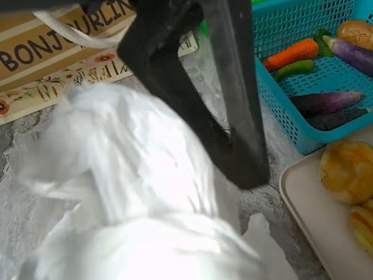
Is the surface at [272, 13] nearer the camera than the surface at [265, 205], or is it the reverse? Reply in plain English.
Closer: the surface at [265, 205]
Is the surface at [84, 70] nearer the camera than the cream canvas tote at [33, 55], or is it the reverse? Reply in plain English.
Closer: the cream canvas tote at [33, 55]
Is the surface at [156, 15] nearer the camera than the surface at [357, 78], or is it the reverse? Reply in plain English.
Closer: the surface at [156, 15]
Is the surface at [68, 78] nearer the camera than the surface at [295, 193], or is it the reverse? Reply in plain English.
Closer: the surface at [295, 193]
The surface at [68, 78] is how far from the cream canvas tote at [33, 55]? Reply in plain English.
Around 94 millimetres, point to point.
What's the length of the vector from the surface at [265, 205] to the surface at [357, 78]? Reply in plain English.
304 millimetres or so.
